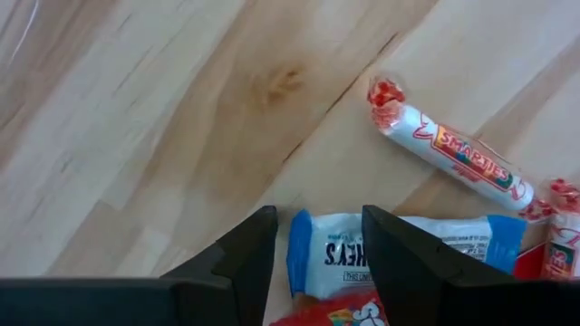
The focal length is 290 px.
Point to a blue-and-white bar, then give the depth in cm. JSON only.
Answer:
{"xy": [468, 237], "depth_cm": 11.0}

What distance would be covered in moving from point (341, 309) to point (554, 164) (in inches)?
3.89

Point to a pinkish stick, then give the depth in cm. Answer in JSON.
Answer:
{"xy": [460, 156], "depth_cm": 9.3}

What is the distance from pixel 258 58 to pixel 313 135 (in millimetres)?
30

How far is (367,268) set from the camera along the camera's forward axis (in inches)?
4.15

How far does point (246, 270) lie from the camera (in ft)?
0.210

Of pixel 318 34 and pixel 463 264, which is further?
pixel 318 34

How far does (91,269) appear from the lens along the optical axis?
0.109 metres

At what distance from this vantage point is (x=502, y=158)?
0.108m

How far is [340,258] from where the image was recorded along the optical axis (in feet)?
0.343

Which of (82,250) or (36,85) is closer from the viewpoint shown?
(36,85)

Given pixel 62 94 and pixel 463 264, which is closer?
pixel 463 264

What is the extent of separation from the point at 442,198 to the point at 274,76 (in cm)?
7.8

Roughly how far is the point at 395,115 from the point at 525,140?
0.057m

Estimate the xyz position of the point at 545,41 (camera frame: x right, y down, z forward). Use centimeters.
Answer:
(8.1, -4.0, 9.3)

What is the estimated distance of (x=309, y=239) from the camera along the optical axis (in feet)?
0.339

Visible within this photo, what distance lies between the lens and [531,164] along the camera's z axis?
11.1cm

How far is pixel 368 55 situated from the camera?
0.090m

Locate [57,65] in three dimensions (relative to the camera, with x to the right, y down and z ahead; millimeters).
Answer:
(-66, -28, 82)

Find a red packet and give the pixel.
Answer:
[334, 318]
